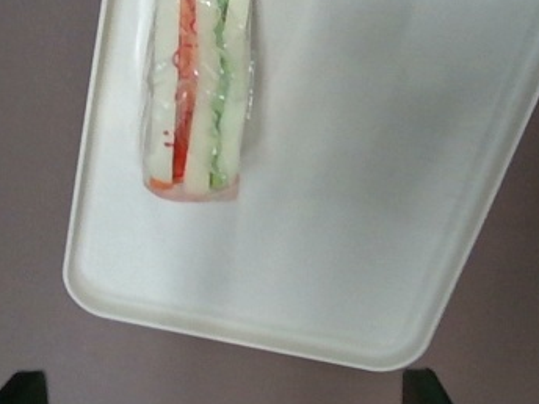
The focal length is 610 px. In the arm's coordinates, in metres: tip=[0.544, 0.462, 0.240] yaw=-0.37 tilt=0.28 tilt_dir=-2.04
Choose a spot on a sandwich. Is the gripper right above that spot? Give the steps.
Sandwich: pixel (201, 58)
Going straight down, the gripper lands at: (263, 102)
Error right in the image ≈ -0.028 m
Error up in the image ≈ 0.042 m
Image right, in the arm's axes = (cos(yaw), sin(yaw)) = (cos(-0.37), sin(-0.37)) = (0.932, -0.362)
Image up, in the arm's axes = (-sin(yaw), cos(yaw)) = (0.362, 0.932)
Move = error right · image right + error up · image up = -0.028 · (0.932, -0.362) + 0.042 · (0.362, 0.932) = (-0.011, 0.049) m
New position = tip + move = (0.544, 0.462) + (-0.011, 0.049) = (0.533, 0.511) m
Distance to move = √((-0.011)² + 0.049²) = 0.050 m
Lined up (within 0.02 m)? 0.050 ≥ 0.02, so no
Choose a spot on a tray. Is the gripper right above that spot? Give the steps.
Tray: pixel (386, 135)
Going straight down, the gripper lands at: (263, 102)
Error right in the image ≈ 0.078 m
Error up in the image ≈ -0.024 m
Image right, in the arm's axes = (cos(yaw), sin(yaw)) = (cos(-0.37), sin(-0.37)) = (0.932, -0.362)
Image up, in the arm's axes = (-sin(yaw), cos(yaw)) = (0.362, 0.932)
Move = error right · image right + error up · image up = 0.078 · (0.932, -0.362) + (-0.024) · (0.362, 0.932) = (0.064, -0.051) m
New position = tip + move = (0.544, 0.462) + (0.064, -0.051) = (0.608, 0.411) m
Distance to move = √(0.064² + (-0.051)²) = 0.082 m
Lined up (within 0.02 m)? 0.082 ≥ 0.02, so no
